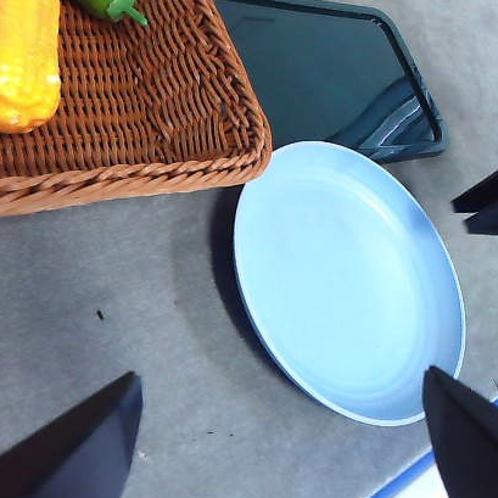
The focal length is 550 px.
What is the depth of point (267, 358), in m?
0.334
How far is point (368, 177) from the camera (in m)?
0.437
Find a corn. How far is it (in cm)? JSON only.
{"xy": [5, 34], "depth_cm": 25.2}
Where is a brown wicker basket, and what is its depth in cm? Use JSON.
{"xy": [141, 105], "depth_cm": 34.3}
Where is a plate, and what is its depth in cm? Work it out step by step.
Location: (348, 281)
Edges: (242, 191), (453, 375)
Size in pixels = √((453 - 242)² + (375 - 191)²) = 280 px
Real size ≈ 19.9 cm
Distance from the camera = focal length × real size / size in pixels = 550 × 19.9 / 280 = 39.1 cm
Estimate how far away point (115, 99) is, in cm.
33.5
